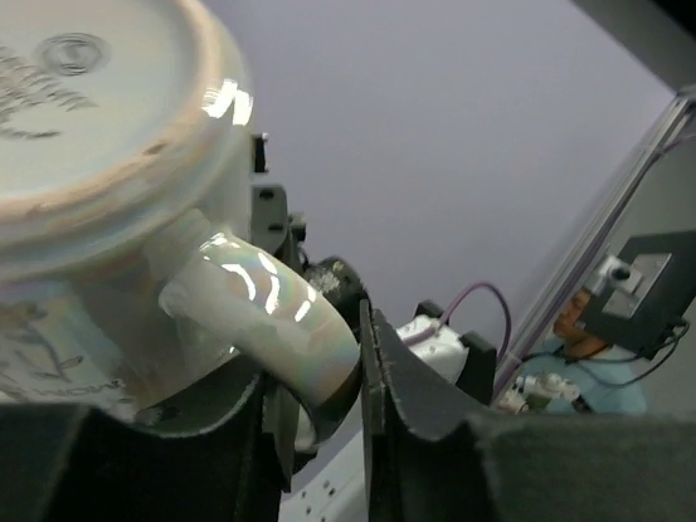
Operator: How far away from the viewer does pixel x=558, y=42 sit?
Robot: approximately 739 millimeters
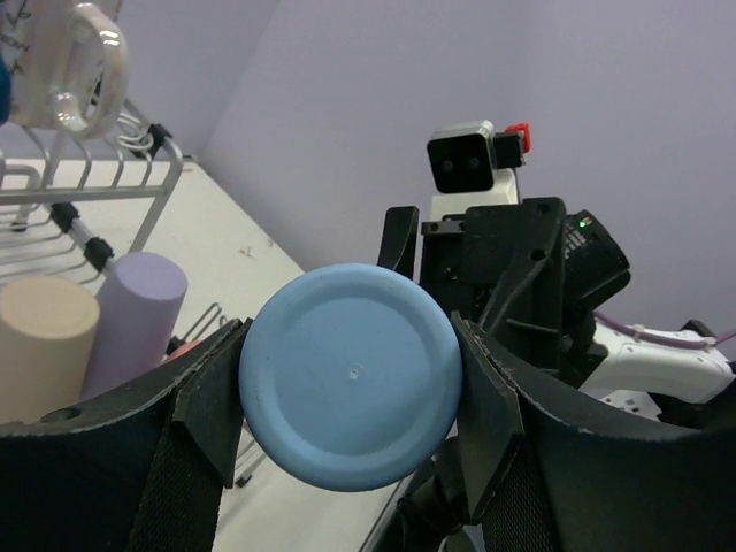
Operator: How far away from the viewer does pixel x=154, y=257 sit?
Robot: approximately 399 millimeters
